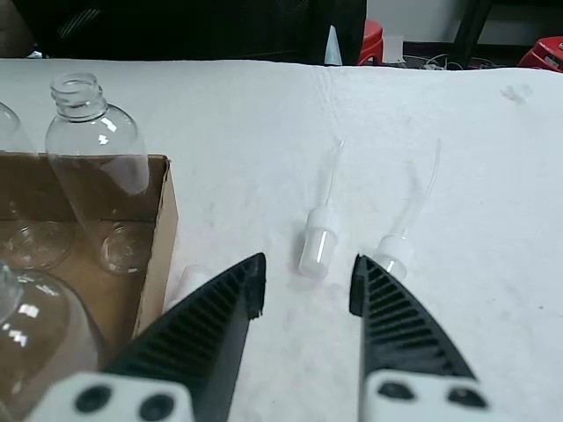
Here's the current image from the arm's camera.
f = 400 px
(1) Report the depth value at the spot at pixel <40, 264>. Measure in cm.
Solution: 25.1
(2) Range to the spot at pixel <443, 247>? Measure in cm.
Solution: 27.3
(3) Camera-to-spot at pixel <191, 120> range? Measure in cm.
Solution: 37.3
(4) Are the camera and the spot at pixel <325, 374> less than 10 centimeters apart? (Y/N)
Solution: N
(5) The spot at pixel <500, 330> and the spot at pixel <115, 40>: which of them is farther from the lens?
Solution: spot at pixel <115, 40>
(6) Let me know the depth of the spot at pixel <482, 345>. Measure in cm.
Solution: 22.4
